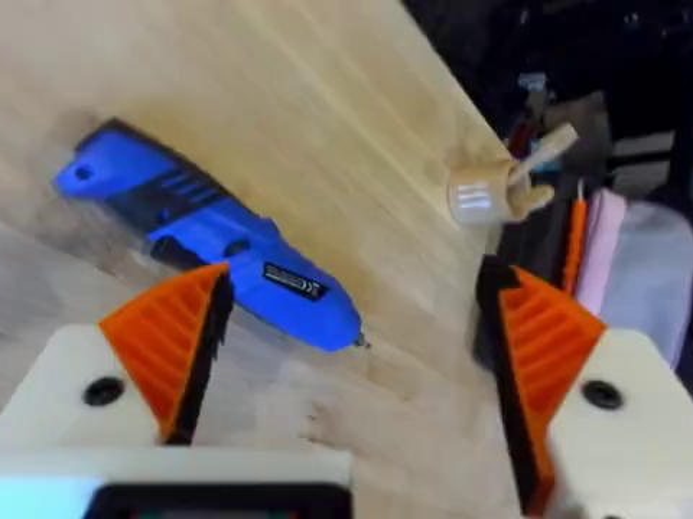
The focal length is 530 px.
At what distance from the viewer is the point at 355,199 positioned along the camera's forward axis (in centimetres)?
40.7

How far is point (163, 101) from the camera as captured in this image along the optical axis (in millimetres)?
295

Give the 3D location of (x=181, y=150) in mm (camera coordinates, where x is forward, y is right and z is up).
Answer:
(303, -95, 63)

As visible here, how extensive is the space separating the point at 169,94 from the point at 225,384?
6.85 inches

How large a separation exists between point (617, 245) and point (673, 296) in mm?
64

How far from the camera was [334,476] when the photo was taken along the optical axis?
9.3cm

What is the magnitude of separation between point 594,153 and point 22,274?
1.965m

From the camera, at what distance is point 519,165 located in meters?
0.479

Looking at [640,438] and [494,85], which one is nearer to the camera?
[640,438]

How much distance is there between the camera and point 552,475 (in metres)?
0.105

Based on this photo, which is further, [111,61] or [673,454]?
[111,61]

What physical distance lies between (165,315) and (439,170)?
379 mm

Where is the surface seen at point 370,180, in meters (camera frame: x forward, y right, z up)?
(0.420, 0.019, 0.063)

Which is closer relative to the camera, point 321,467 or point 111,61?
point 321,467

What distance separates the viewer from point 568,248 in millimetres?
530

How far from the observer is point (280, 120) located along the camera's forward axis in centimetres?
35.6

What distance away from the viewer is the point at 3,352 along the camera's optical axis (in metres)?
0.240
